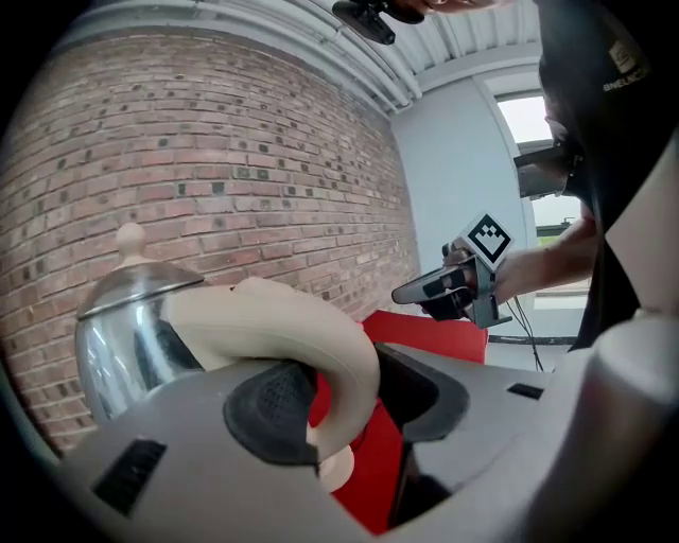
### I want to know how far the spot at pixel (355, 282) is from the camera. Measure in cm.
Approximately 84.4 centimeters.

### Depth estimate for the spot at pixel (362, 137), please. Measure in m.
Approximately 0.959 meters.

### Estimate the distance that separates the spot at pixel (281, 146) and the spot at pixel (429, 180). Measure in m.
Approximately 1.393 meters.

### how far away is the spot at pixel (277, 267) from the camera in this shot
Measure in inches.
Approximately 21.4 inches.

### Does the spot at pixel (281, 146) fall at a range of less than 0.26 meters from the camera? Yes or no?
No.

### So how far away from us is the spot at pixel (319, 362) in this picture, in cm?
Approximately 7.4 centimeters.

